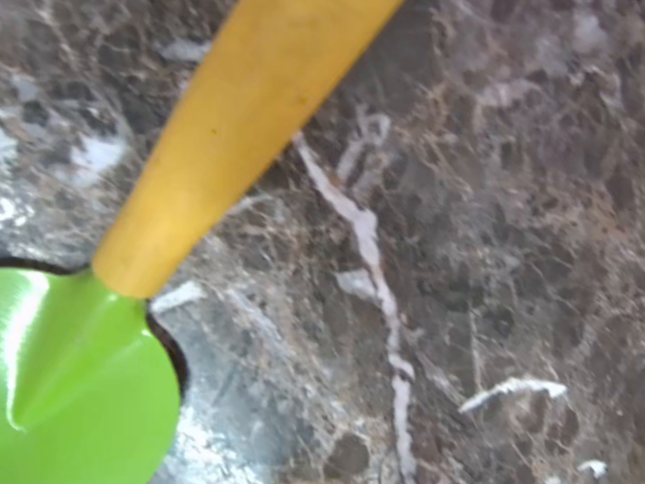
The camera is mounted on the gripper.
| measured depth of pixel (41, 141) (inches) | 5.0 |
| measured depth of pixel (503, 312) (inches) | 6.0 |
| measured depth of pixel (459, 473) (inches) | 6.6 |
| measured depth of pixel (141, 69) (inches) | 4.9 |
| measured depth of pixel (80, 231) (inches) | 5.3 |
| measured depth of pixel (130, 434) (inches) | 5.6 |
